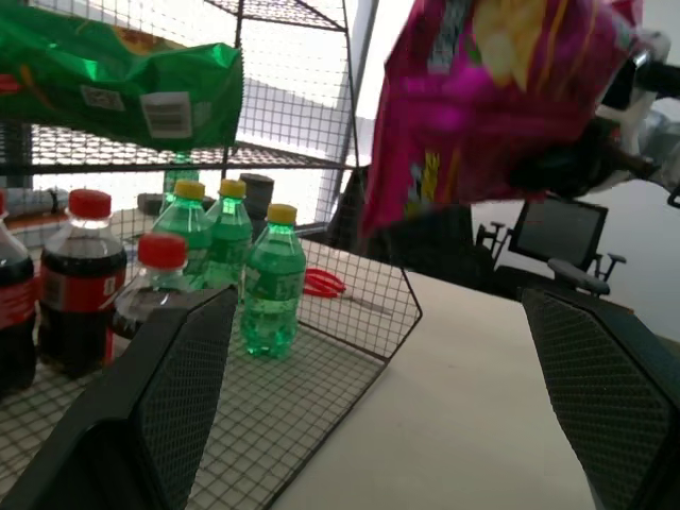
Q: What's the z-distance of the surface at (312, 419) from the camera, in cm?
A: I'd say 36.2 cm.
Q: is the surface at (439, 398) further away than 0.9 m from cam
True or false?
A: false
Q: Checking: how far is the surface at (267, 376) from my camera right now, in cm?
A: The camera is 40.9 cm from the surface at (267, 376).
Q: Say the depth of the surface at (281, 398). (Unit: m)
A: Close to 0.381 m.
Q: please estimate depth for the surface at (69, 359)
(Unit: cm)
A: Estimated at 34.3 cm.
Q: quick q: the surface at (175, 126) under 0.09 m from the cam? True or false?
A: false
